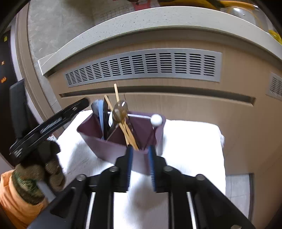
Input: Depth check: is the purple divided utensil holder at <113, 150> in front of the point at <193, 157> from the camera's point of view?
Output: Yes.
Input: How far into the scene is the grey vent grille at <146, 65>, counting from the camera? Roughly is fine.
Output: About 26 cm.
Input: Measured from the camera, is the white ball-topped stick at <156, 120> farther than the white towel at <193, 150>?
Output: No.
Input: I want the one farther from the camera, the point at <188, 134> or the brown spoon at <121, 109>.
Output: The point at <188, 134>.
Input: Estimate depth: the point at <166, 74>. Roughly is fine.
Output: About 26 cm.
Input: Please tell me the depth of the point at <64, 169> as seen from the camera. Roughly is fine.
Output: About 25 cm.
